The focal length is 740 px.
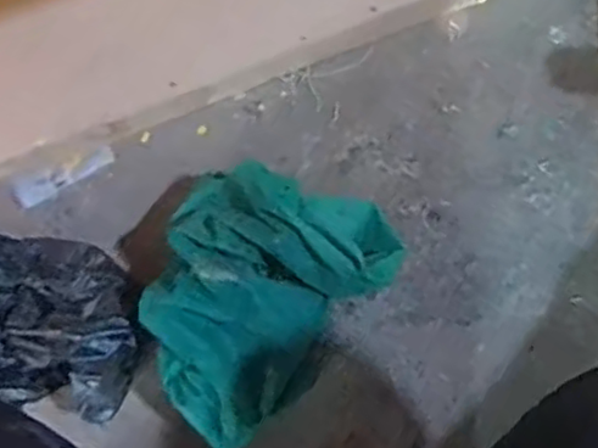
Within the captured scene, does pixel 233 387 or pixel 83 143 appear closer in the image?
pixel 233 387

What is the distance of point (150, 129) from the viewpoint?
2.888ft

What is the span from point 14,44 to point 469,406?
610mm

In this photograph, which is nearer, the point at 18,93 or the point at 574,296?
the point at 574,296

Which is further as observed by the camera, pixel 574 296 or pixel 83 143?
pixel 83 143

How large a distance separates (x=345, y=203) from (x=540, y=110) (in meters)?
0.24

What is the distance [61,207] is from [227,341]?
27.7 cm

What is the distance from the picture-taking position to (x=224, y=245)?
72.3 cm

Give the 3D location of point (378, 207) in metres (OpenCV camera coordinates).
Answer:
(0.091, -0.018, 0.815)

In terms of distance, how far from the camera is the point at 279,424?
84.1cm

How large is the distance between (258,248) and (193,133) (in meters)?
0.21

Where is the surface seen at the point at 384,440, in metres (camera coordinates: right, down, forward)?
(0.095, 0.224, 0.800)

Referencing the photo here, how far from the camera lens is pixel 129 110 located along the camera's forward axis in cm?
82.4

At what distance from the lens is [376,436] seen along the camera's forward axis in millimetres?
804

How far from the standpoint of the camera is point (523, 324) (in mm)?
766

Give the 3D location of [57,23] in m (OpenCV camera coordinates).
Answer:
(-0.248, -0.216, 0.838)

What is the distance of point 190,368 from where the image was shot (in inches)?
29.10

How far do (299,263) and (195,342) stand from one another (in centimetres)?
11.6

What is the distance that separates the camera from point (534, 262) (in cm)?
77.0

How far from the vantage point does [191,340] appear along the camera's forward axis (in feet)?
2.41

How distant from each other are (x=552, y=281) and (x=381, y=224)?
0.19m
